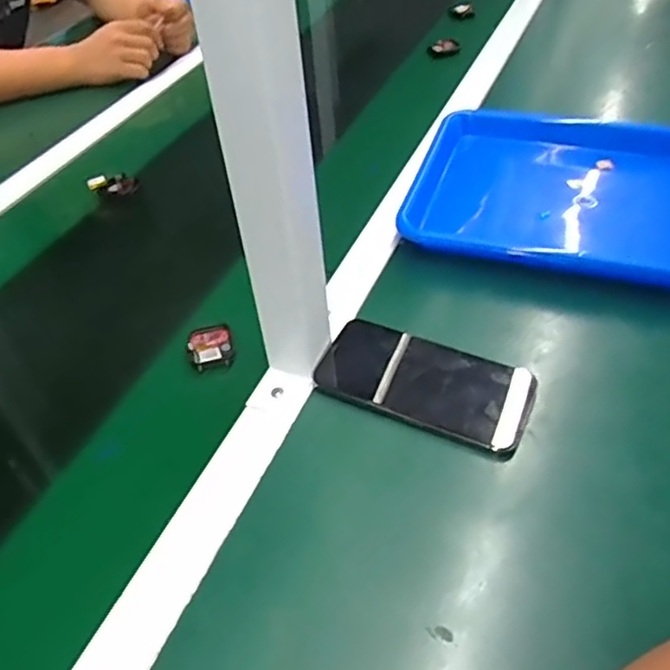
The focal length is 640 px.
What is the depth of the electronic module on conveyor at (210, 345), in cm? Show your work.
Opposite edges: (186, 351), (232, 341)
True size ≈ 4.0 cm
Size in pixels = √((232 − 186)² + (351 − 341)²) = 47 px
Depth = focal length × true size ÷ size in pixels = 640 × 4.0 ÷ 47 = 54.5 cm
